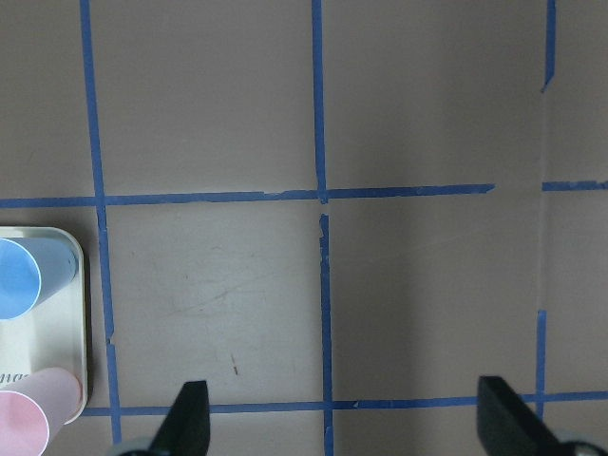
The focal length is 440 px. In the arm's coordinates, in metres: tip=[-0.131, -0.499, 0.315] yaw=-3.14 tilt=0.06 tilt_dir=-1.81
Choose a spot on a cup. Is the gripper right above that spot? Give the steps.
Cup: at (36, 265)
Going straight down, the gripper lands at: (316, 264)
Offset right in the image ≈ -0.255 m
Offset up in the image ≈ 0.017 m
Image right, in the arm's axes = (cos(yaw), sin(yaw)) = (cos(-3.14), sin(-3.14)) = (-1.000, -0.002)
Image up, in the arm's axes = (-sin(yaw), cos(yaw)) = (0.002, -1.000)
Move = offset right × image right + offset up × image up = -0.255 × (-1.000, -0.002) + 0.017 × (0.002, -1.000) = (0.255, -0.016) m
Target = tip + move = (-0.131, -0.499) + (0.255, -0.016) = (0.124, -0.515) m
Distance to move = √(0.255² + (-0.016)²) = 0.256 m
Lined up (within 0.02 m)? 0.256 ≥ 0.02, so no
